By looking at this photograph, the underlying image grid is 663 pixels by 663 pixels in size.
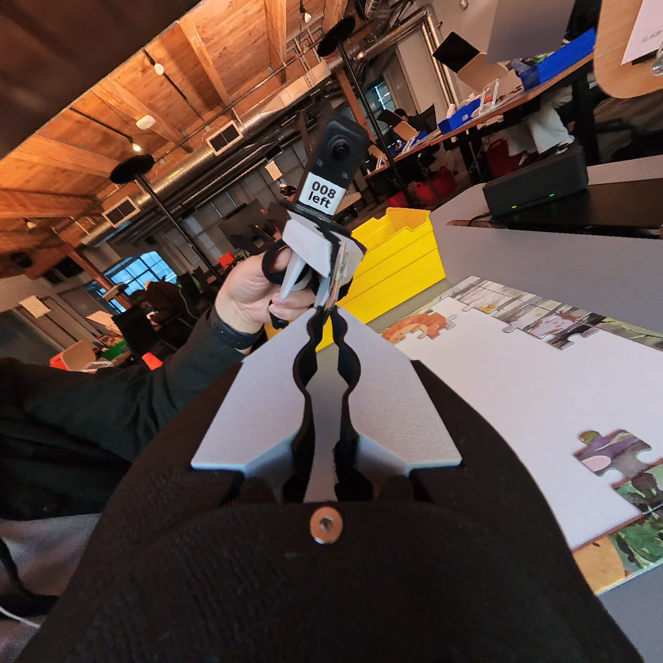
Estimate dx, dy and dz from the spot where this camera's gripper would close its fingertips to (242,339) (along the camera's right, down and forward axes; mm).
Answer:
(-101, 23, 170)

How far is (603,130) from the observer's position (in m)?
2.233

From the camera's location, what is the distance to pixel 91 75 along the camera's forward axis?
2296mm

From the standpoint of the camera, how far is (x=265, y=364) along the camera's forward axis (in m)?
0.094

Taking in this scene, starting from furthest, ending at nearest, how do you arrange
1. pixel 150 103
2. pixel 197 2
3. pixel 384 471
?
pixel 150 103, pixel 197 2, pixel 384 471

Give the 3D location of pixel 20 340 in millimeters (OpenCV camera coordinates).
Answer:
(-5274, 150, 4723)

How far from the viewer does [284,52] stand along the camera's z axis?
15.436ft

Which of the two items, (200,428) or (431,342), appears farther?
(431,342)

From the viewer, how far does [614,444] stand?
0.156 metres

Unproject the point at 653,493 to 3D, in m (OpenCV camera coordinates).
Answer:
(0.155, 0.078, 0.134)

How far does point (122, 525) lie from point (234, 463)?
0.072ft

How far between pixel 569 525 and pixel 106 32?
11.896 feet

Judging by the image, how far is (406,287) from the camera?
0.419 meters

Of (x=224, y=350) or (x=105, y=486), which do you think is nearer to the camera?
(x=224, y=350)

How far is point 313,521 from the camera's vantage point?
2.02 inches

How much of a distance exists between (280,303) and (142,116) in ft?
18.464

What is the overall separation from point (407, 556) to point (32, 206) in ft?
22.698

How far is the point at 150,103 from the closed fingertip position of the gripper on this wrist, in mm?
6446

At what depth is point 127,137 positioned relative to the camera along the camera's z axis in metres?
4.875

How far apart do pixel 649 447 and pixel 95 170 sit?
255.84 inches

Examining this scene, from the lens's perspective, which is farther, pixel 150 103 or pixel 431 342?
pixel 150 103

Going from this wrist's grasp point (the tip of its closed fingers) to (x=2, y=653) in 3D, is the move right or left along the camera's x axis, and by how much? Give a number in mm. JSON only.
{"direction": "left", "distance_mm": 264}

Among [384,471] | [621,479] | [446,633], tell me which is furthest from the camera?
[621,479]

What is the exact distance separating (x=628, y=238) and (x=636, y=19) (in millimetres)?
172

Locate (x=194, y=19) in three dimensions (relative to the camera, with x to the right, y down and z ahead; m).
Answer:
(-1.767, -4.021, 3.581)

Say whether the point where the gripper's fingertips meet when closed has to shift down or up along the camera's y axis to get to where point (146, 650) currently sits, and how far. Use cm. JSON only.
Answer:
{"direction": "down", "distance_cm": 5.6}

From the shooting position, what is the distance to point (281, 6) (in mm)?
3732
